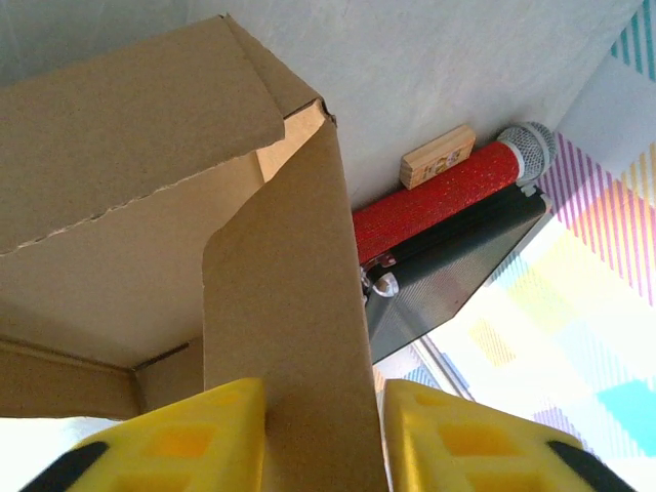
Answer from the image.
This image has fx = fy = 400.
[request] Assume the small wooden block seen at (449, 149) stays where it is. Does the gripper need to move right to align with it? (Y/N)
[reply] Y
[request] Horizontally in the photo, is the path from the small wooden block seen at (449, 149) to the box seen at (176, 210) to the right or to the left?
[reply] left
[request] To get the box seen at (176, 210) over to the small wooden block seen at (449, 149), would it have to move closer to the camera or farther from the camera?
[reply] farther
